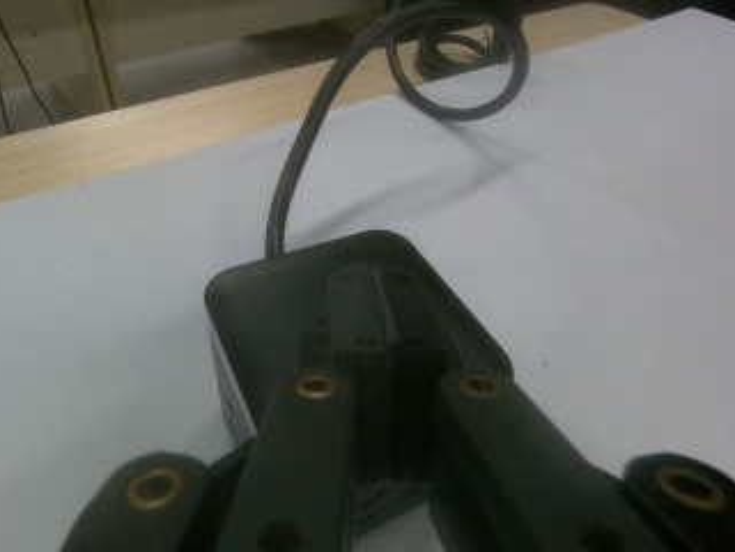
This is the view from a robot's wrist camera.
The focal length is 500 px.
Give the depth of the spot at x=462, y=334 relative to the camera.
1: 98 millimetres 2: 157 millimetres

1

Give the depth of the spot at x=506, y=410 relative to the camera.
1: 115 millimetres 2: 312 millimetres 3: 69 millimetres 4: 189 millimetres

3

Give the depth of the spot at x=14, y=100 relative to the camera.
1: 774 millimetres 2: 472 millimetres 3: 2088 millimetres 4: 1272 millimetres

4

